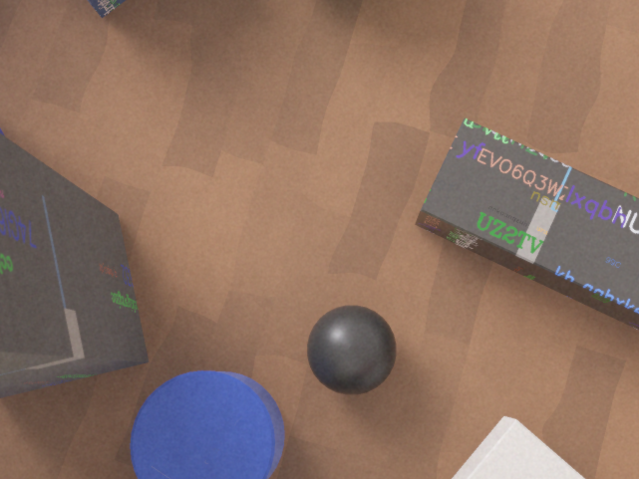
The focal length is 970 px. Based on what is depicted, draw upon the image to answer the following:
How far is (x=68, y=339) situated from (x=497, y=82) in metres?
0.24

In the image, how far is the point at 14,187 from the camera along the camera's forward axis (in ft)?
1.02

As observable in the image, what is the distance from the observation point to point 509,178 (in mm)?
420

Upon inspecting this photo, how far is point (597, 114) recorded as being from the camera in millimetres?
463

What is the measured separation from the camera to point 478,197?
0.42 m

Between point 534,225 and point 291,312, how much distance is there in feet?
0.39

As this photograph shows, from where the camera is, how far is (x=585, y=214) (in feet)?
1.36

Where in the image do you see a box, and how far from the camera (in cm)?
(7, 268), 28.7 cm

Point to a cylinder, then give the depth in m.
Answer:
(207, 432), 0.394 m

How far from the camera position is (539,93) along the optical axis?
18.34 inches

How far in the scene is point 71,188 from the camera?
38.5cm

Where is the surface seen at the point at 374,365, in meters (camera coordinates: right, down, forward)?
(0.023, 0.054, 0.415)

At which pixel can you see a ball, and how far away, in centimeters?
(351,350), 41.2 centimeters

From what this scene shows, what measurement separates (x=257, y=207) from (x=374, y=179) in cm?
5.7

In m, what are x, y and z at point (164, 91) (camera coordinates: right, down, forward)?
(-0.074, -0.072, 0.473)

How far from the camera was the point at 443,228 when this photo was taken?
43.4cm
